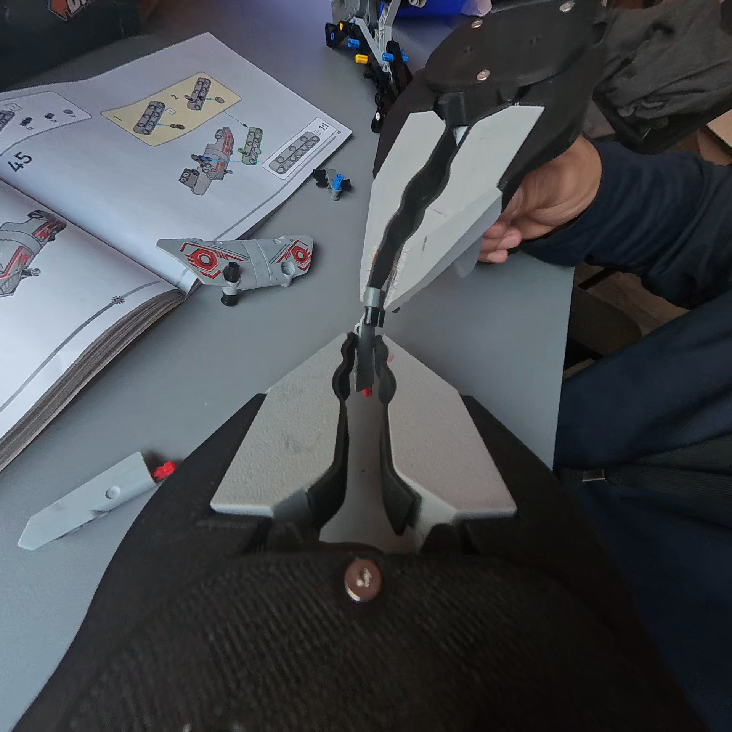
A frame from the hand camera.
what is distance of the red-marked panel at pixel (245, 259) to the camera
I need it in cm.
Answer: Estimated at 15.4 centimeters.
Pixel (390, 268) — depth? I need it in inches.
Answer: About 5.7 inches from the camera.
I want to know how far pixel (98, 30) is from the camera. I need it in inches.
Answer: Depth: 7.3 inches.
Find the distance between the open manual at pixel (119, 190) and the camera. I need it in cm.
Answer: About 15.4 centimeters.
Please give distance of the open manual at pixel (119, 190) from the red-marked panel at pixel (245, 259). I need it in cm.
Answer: 7.3 centimeters or so.
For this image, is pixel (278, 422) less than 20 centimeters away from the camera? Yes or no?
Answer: Yes.
